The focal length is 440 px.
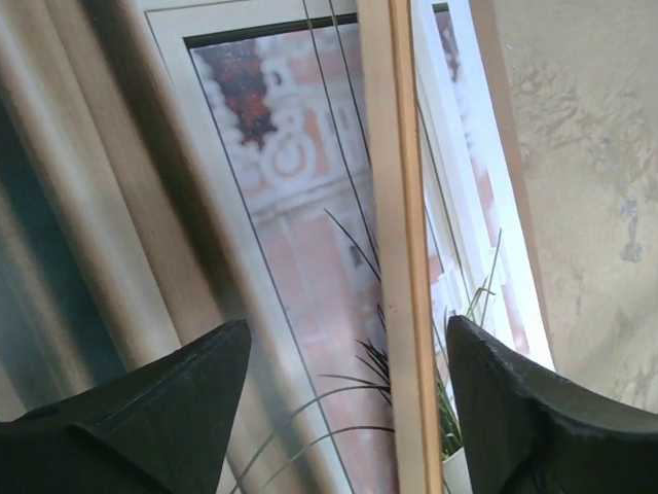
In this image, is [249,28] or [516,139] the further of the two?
[516,139]

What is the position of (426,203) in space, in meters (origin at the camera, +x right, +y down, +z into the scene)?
(0.057, -0.025, 0.252)

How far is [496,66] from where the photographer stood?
0.901 feet

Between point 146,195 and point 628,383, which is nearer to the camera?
point 146,195

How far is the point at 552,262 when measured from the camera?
1.021 ft

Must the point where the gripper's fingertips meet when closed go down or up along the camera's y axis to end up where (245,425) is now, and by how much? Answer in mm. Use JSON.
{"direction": "down", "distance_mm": 58}

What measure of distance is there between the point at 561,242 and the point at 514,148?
8.6 cm

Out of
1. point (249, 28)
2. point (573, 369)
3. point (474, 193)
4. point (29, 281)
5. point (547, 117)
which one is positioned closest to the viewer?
point (29, 281)

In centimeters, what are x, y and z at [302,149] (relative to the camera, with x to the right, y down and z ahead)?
(-1.2, -4.7, 21.8)

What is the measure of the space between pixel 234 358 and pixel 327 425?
0.122 m

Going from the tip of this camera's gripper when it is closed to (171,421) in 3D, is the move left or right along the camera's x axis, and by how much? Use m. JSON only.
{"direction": "left", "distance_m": 0.038}

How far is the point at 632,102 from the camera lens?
1.139 feet

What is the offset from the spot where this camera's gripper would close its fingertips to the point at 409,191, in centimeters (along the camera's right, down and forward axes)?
(3.1, -5.2, 5.8)

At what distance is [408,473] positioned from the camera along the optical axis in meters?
0.234

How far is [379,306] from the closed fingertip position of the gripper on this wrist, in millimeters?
97

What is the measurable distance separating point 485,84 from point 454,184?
0.222ft

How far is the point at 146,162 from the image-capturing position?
0.189m

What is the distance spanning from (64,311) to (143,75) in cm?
9.8

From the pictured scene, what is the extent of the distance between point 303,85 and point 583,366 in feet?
0.987

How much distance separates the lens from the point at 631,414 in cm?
6.5

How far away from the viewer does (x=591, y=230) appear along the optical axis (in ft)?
1.083

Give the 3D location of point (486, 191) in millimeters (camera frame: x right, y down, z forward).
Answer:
(101, -35, 273)

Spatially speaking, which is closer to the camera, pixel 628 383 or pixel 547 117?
pixel 547 117

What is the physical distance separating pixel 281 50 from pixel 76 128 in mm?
93

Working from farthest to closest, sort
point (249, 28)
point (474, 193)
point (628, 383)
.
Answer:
point (628, 383) > point (474, 193) > point (249, 28)

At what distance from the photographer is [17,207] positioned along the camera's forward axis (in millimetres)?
172

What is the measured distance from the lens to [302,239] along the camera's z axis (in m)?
0.220
